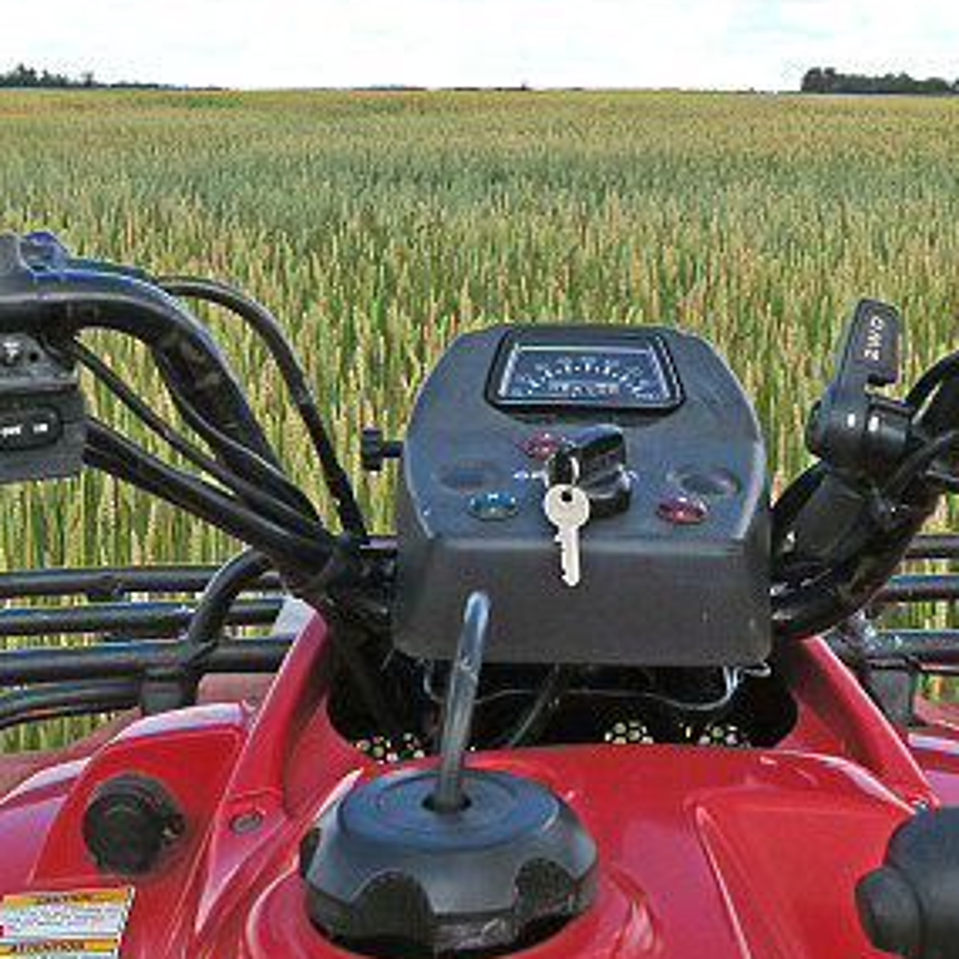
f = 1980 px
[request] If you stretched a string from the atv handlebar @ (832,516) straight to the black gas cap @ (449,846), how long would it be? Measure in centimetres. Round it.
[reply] I get 24 centimetres.
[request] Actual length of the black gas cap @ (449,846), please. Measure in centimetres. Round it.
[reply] 8 centimetres end to end.
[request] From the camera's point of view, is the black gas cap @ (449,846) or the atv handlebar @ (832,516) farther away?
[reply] That's the atv handlebar.
